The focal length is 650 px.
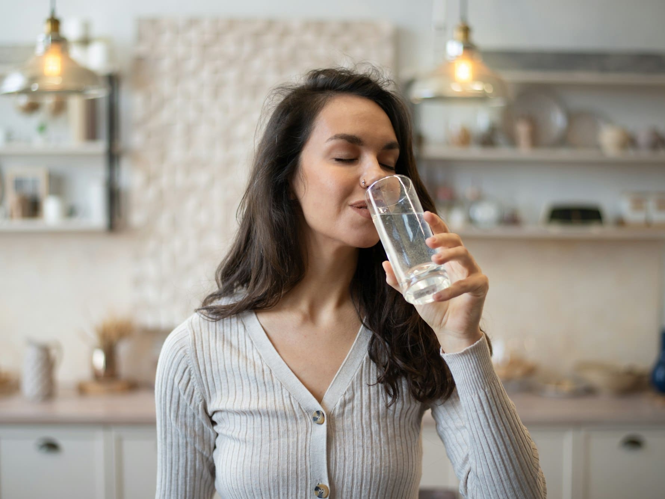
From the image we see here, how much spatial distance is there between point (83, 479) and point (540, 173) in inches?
100

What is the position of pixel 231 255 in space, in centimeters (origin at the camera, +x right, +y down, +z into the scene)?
(-22, 1, 141)

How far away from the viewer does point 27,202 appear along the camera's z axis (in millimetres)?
3023

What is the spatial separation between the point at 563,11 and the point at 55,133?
2597 millimetres

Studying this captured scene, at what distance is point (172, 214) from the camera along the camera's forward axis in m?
3.13

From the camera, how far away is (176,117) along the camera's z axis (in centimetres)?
310

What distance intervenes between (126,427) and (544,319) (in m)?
2.06

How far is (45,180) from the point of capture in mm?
3096

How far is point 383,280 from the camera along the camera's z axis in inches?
53.3

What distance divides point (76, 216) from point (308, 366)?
2.27 meters

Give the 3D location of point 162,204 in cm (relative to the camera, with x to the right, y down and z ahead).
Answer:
(-82, -22, 312)

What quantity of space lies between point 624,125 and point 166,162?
228 centimetres

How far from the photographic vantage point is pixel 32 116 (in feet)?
10.4

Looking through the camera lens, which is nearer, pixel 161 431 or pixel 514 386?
pixel 161 431

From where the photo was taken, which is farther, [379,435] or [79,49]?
[79,49]

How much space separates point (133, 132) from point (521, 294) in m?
2.07

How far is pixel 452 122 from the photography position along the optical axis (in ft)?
10.6

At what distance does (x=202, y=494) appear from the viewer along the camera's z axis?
4.33 feet

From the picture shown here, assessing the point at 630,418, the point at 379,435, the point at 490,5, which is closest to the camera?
the point at 379,435

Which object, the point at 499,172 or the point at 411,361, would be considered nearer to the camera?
the point at 411,361

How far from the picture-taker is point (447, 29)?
325cm

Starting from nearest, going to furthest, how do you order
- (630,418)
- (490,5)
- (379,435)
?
(379,435)
(630,418)
(490,5)

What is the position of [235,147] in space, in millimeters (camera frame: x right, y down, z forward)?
(-469, -491, 3122)
